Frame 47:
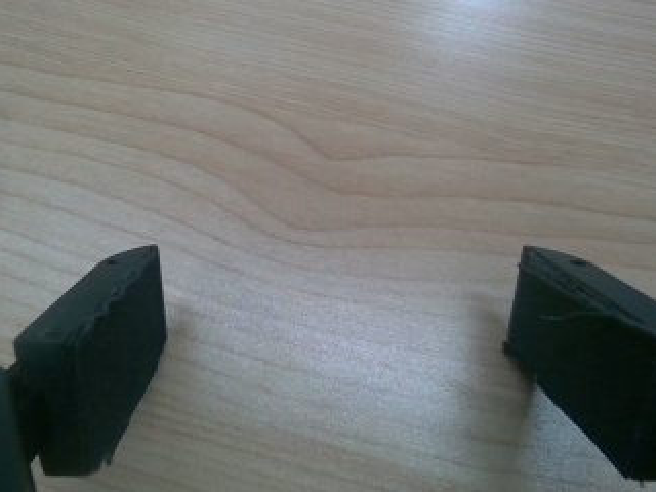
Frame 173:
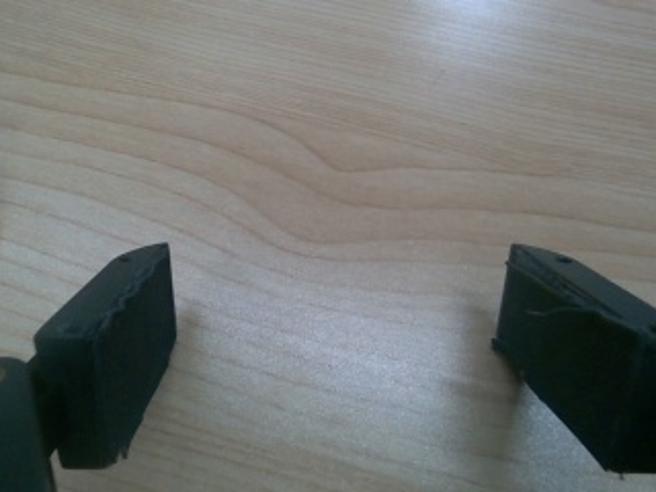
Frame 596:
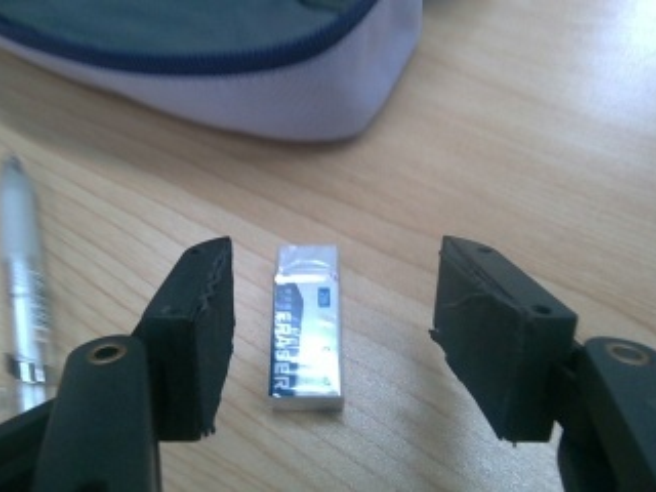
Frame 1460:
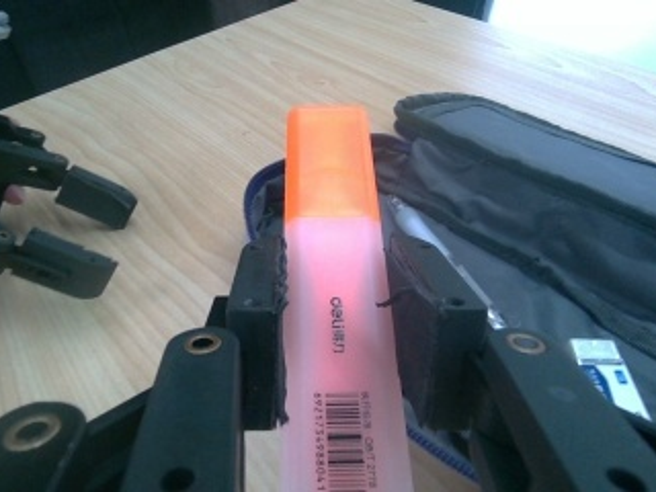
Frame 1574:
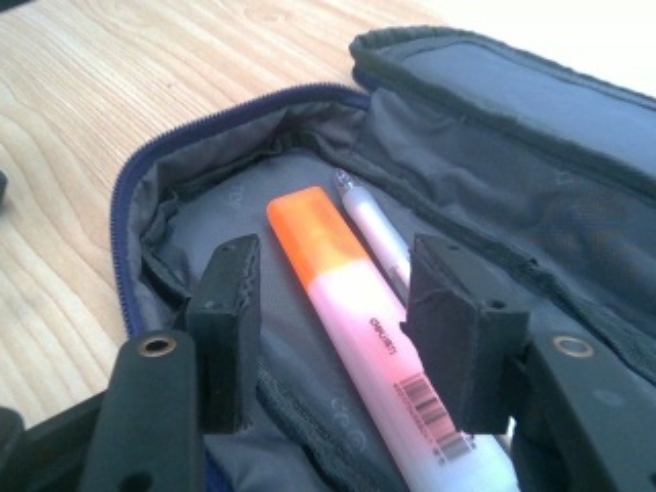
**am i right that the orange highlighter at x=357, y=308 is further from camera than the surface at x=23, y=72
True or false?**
False.

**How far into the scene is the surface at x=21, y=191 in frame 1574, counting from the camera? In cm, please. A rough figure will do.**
20 centimeters.

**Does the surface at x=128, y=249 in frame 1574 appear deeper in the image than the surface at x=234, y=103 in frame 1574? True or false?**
False.

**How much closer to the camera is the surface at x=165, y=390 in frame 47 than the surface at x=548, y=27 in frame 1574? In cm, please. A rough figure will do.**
18 centimeters.

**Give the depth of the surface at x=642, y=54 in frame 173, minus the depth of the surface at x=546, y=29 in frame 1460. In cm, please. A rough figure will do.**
-153 centimeters.

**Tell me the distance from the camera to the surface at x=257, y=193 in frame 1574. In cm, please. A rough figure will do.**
18 centimeters.

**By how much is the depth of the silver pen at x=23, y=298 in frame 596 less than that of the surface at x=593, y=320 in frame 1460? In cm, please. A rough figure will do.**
9 centimeters.

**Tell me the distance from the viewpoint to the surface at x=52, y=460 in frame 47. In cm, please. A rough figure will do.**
6 centimeters.

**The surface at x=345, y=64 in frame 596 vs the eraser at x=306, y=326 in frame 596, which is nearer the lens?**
The eraser at x=306, y=326 in frame 596.

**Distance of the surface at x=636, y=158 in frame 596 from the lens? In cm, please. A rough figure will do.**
16 centimeters.

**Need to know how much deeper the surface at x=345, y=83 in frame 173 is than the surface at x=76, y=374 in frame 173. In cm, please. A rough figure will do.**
9 centimeters.

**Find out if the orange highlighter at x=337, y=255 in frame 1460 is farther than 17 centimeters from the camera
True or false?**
False.

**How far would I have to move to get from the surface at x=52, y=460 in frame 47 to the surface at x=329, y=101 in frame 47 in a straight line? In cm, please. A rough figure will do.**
11 centimeters.

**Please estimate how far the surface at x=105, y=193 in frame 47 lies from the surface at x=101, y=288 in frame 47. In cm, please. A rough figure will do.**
6 centimeters.

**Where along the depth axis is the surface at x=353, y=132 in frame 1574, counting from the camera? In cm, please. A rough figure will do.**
20 centimeters.

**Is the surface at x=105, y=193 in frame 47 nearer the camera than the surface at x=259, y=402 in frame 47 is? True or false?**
False.

